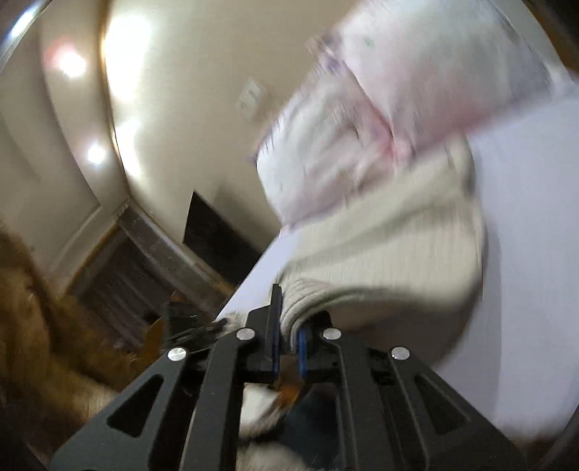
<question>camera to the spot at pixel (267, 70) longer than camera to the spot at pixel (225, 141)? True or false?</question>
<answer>false</answer>
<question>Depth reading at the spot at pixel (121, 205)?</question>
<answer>approx. 299.2 cm</answer>
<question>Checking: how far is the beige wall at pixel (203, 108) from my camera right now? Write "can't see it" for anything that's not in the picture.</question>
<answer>approx. 91.6 cm</answer>
